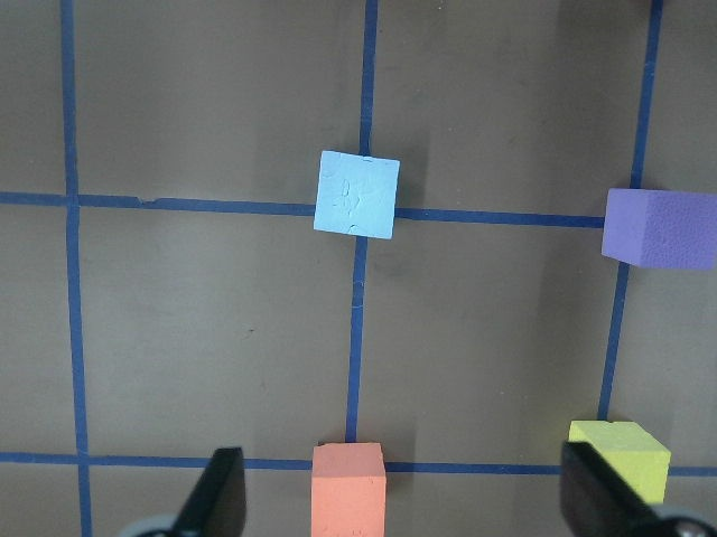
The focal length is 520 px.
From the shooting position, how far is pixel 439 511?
1.643 feet

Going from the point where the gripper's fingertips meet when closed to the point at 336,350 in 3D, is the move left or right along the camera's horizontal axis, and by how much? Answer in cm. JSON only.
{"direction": "left", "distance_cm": 3.4}

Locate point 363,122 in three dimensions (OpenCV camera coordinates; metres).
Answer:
(0.002, -0.123, 0.437)

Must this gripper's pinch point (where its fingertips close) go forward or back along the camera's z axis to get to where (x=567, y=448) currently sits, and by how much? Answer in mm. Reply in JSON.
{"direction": "back", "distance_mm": 19}

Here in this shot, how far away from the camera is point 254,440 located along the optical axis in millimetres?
481

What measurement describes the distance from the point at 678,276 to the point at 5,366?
60.8cm

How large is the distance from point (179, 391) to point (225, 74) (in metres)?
0.278

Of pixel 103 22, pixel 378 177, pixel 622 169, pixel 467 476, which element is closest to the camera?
pixel 378 177

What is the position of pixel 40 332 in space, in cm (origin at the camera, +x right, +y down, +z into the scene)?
(-28.1, 5.6, 45.6)

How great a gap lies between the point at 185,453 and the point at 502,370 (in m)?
0.302

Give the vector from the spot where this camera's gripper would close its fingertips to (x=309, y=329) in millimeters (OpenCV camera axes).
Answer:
(-57, -3, 306)

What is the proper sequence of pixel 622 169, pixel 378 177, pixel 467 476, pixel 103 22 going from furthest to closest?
pixel 467 476, pixel 622 169, pixel 103 22, pixel 378 177

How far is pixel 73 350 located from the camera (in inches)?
18.09

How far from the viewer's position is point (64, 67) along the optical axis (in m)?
0.421

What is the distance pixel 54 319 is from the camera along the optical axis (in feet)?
1.490

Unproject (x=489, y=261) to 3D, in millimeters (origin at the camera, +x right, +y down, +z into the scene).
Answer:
(113, -7, 461)

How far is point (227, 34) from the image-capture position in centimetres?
42.1

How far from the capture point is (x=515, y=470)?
1.630 ft

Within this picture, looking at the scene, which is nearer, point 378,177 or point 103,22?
point 378,177

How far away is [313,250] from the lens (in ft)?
1.489

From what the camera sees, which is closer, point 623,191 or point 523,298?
point 623,191

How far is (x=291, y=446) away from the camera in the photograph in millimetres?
484

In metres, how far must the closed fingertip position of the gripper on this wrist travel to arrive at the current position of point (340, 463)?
0.311

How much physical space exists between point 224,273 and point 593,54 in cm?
36.3

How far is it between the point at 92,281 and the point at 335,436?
25.6cm

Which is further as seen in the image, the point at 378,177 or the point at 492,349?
the point at 492,349

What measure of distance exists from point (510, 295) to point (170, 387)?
31.6 cm
